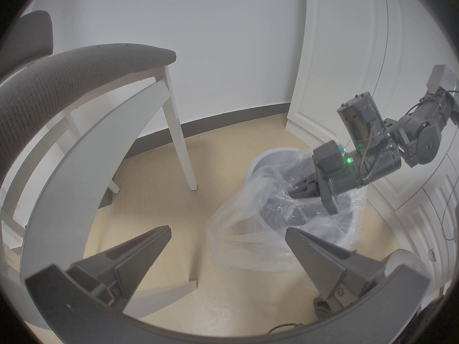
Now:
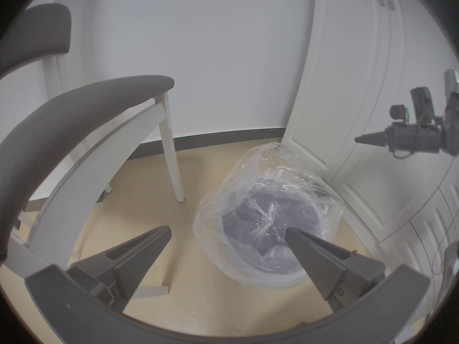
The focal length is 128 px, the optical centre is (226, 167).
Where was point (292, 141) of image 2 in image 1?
[298, 114]
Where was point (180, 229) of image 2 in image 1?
[198, 219]
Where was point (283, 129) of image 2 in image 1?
[288, 104]
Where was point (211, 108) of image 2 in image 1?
[211, 89]
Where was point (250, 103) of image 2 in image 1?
[251, 80]
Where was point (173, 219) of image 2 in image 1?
[190, 209]
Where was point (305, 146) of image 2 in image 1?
[314, 119]
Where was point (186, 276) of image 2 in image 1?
[213, 267]
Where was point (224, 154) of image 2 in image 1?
[231, 136]
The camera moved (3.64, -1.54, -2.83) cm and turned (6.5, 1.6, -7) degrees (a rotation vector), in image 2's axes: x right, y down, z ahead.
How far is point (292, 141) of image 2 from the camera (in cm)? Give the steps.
In image 1: (298, 114)
Lens distortion: too large to triangulate
Depth ~ 71.3 cm
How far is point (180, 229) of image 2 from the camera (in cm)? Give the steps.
In image 1: (198, 219)
Lens distortion: too large to triangulate
Depth ~ 40.8 cm
